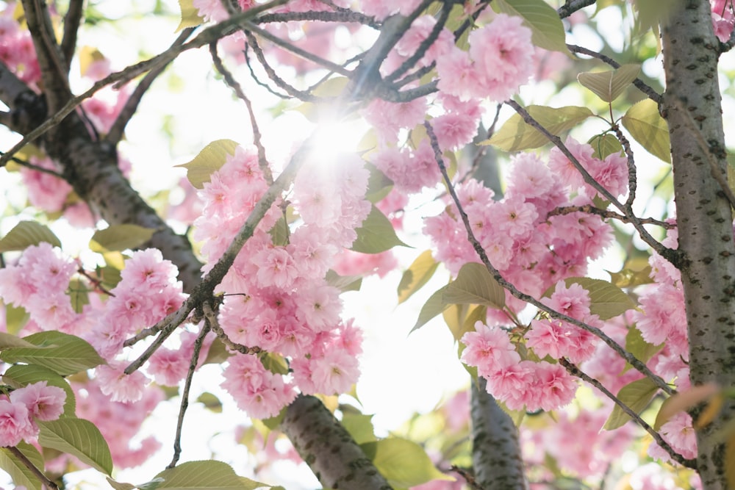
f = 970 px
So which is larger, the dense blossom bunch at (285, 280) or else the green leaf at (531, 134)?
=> the dense blossom bunch
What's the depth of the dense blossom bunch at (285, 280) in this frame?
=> about 78.5 cm
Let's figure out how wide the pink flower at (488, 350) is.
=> about 5.1 cm
